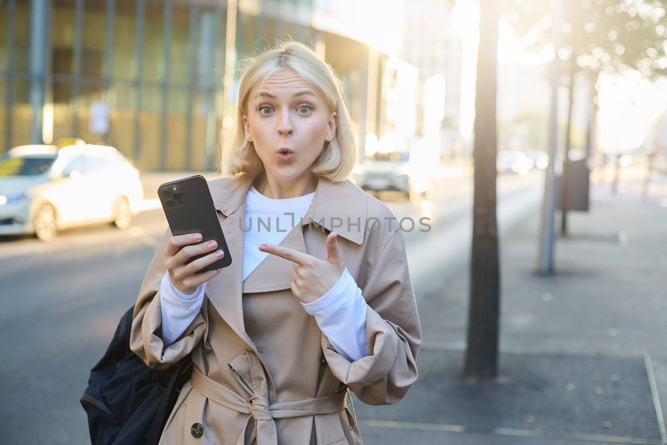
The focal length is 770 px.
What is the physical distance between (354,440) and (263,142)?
915 mm

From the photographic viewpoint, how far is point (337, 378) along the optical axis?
2.16 meters

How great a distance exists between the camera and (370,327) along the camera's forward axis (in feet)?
6.70

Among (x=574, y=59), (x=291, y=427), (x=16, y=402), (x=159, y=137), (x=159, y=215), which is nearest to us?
(x=291, y=427)

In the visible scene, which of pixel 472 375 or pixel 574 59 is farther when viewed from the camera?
pixel 574 59

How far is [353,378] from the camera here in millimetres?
2018

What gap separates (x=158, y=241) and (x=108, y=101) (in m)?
21.6

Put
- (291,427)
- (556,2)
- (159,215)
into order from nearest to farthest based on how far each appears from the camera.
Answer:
(291,427)
(556,2)
(159,215)

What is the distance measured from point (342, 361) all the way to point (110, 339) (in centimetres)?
533

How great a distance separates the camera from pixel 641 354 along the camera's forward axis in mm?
6566

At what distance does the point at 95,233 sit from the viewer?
14.9m

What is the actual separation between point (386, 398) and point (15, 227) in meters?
12.3

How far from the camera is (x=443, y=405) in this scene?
17.8ft

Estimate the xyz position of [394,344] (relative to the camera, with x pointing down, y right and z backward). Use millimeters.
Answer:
(326, 163, -2059)

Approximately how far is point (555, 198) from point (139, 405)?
34.7 feet

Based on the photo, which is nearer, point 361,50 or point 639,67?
point 639,67

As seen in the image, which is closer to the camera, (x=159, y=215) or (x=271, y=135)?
(x=271, y=135)

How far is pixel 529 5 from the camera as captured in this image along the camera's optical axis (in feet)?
50.5

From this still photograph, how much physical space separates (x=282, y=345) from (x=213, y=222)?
15.6 inches

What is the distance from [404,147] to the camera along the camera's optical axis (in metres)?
27.2

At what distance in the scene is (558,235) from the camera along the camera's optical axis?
642 inches

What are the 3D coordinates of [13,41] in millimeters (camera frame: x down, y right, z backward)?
(-7363, -13049, -31469)

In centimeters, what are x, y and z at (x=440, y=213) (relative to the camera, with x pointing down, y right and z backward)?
(-25, 297, -2148)
